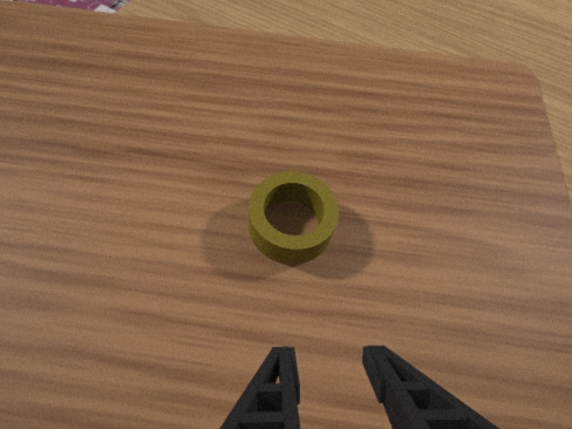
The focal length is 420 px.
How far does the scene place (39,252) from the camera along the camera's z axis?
217mm

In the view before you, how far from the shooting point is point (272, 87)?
0.29 m

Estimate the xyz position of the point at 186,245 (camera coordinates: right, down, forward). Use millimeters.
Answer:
(-54, 17, 227)

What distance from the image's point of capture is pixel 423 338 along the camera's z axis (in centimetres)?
21.4

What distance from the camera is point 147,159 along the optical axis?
25.2 cm

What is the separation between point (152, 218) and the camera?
0.23 m

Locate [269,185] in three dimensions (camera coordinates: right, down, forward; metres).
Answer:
(-0.009, -0.016, 0.228)

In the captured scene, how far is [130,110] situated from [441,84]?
21.4 centimetres

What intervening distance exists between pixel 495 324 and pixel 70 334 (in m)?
0.21

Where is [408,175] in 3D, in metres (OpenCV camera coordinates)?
(0.074, -0.024, 0.263)

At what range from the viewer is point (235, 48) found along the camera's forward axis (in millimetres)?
307

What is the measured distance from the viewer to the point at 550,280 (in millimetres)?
236

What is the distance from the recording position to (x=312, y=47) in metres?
0.32

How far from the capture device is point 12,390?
0.18 m
